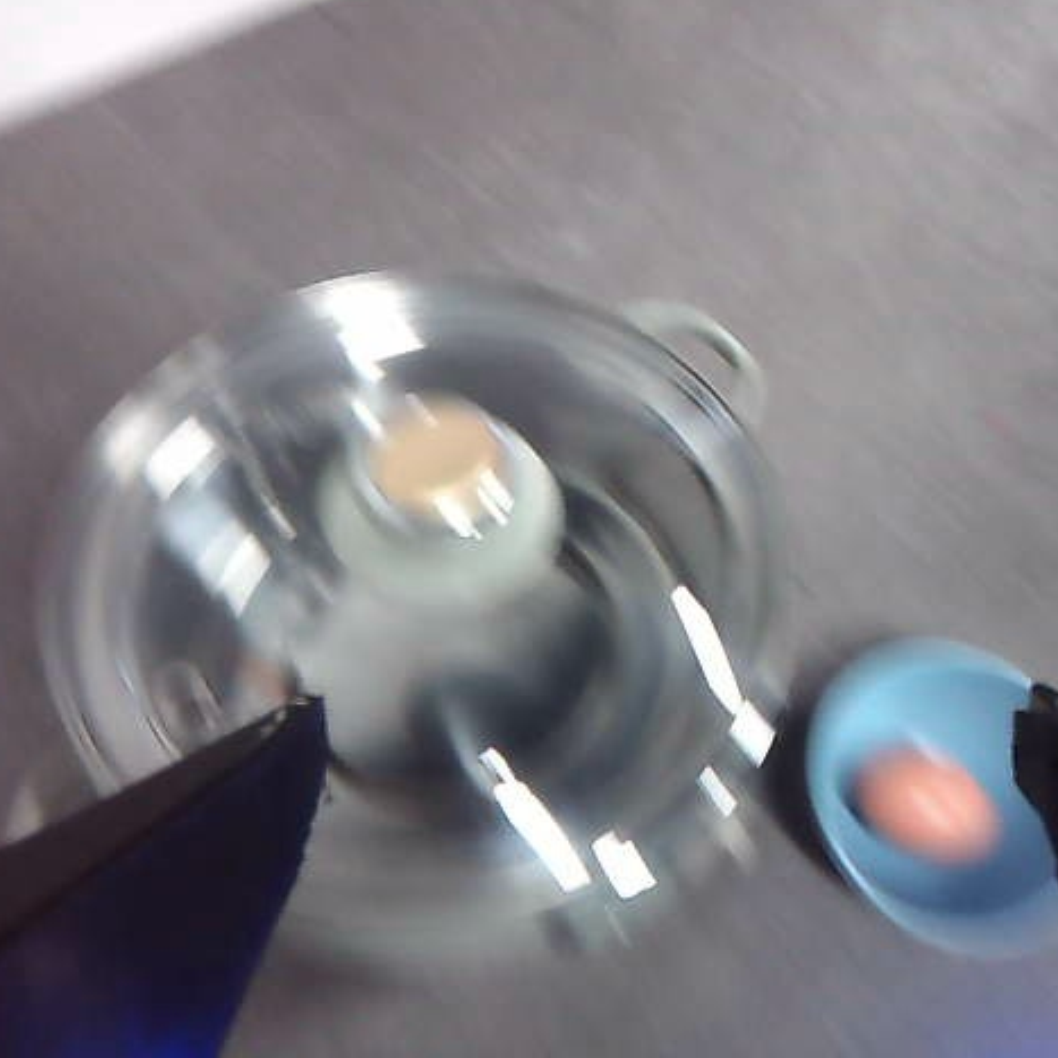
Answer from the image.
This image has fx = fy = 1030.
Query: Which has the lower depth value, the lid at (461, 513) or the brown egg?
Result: The lid.
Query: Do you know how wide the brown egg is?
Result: ~4cm.
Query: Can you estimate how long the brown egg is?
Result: ~6cm.
